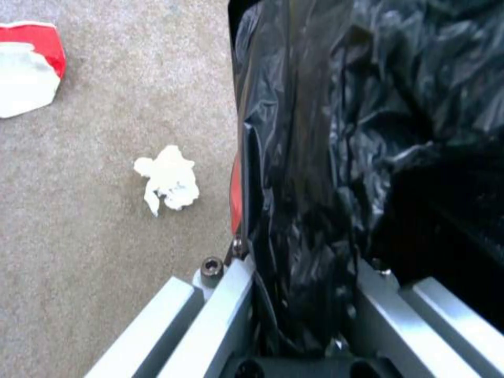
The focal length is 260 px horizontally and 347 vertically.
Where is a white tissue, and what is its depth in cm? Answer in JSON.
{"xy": [168, 179], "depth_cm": 37.7}
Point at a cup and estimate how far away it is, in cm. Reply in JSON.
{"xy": [26, 68], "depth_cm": 33.9}
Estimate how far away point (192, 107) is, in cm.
47.4
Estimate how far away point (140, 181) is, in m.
0.38
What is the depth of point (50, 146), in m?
0.35
